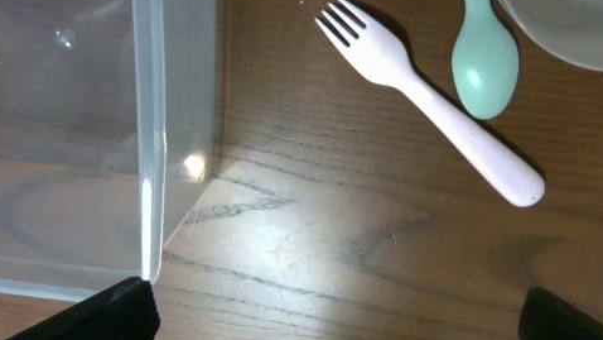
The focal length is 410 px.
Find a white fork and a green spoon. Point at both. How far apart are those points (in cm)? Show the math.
White fork: pixel (376, 54), depth ≈ 21.0 cm
Green spoon: pixel (485, 49), depth ≈ 20.7 cm
Difference in the image plane ≈ 5.5 cm
Depth difference = 21.0 - 20.7 = 0.3 cm
Total distance = sqrt(difference in the image plane^2 + depth difference^2) = sqrt(5.5^2 + 0.3^2) = 5.5 cm
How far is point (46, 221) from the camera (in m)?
0.266
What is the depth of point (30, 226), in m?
0.268
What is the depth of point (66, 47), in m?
0.229
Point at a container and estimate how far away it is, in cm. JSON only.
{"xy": [73, 28], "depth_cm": 22.5}
